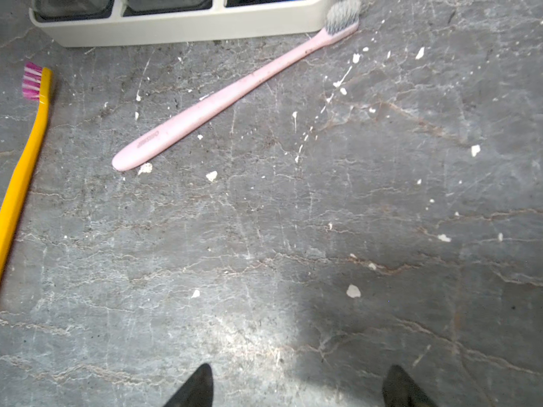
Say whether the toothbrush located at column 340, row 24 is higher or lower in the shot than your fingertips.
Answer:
higher
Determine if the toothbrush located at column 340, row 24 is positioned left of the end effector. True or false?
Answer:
false
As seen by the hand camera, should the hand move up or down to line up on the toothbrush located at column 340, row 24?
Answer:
up
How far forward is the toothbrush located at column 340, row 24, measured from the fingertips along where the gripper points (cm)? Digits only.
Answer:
12.1
